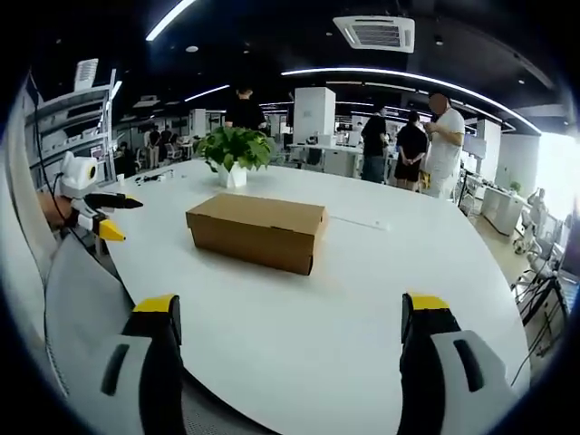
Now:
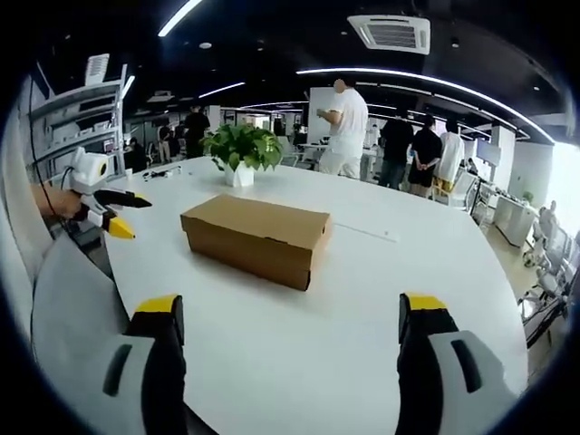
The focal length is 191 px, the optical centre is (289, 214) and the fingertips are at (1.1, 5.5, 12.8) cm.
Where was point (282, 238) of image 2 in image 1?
[287, 227]
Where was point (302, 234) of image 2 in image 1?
[303, 223]
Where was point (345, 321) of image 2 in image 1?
[348, 301]
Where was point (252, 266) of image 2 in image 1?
[256, 257]
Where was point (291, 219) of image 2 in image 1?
[291, 211]
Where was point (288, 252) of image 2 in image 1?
[292, 240]
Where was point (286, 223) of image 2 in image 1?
[288, 214]
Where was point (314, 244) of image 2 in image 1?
[315, 231]
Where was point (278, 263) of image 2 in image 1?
[283, 250]
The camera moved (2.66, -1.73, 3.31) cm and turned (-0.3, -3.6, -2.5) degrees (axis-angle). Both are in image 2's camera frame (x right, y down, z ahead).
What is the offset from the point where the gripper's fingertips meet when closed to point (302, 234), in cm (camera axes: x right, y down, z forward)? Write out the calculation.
Same point in image 1: (303, 223)
Lens distortion: small
Corrected for the turn = (303, 223) rotated by (0.3, 3.6, 2.5) degrees = (315, 223)
Disparity in x = 315 - 302 = 13 px
Pixels from centre = 315 - 289 = 26 px
Depth = (focal length * move right - pixels from centre * move ahead) / disparity = (191 * 2.66 - 26 * 3.31) / 13 = (508.06 - 86.06) / 13 = 422 / 13 = 32.5 cm
Right of the camera = (x - centre x) * depth / focal length = (302 - 289) * 32.5 / 191 = 2.2 cm
Down from the camera = (y - centre y) * depth / focal length = (234 - 214) * 32.5 / 191 = 3.4 cm
Offset = (right, down, depth) - fingertips = (2.2, 3.4, 32.5) - (1.1, 5.5, 12.8) = (1.1, -2.1, 19.7) cm
Between the fingers? no
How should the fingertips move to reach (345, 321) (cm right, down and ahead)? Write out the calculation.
Same point in image 1: (348, 301)
Lens distortion: too large to triangulate
Estimated depth ≈ 26.4 cm
Right of the camera ≈ 9.0 cm
Down from the camera ≈ 17.3 cm
Offset = (right, down, depth) - fingertips = (9.0, 17.3, 26.4) - (1.1, 5.5, 12.8) = (7.9, 11.8, 13.6) cm
Between the fingers? no
